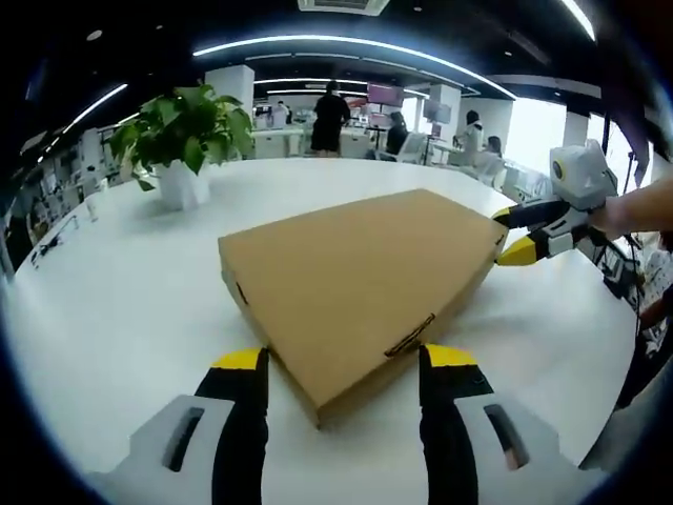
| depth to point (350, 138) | 109.0 in |
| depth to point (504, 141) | 160.0 in |
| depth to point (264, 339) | 4.1 in |
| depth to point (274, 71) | 178.0 in |
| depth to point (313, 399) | 2.8 in |
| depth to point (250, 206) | 17.8 in |
